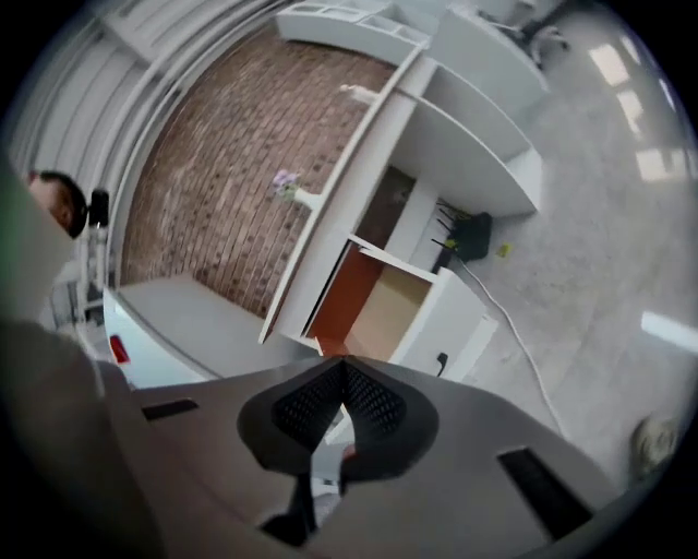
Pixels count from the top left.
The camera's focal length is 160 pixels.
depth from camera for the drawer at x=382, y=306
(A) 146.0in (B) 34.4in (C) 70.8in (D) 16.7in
D
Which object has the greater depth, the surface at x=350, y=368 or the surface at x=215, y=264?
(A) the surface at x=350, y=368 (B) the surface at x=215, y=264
B
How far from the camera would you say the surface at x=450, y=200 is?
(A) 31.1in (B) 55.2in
A
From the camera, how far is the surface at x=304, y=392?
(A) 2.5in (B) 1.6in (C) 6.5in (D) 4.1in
A
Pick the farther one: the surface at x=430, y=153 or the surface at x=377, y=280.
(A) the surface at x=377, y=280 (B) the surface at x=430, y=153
B
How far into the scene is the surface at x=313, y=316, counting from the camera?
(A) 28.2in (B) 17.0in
B
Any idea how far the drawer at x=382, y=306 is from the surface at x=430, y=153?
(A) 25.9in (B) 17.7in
A
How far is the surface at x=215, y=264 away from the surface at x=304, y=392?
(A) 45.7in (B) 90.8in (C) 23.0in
A
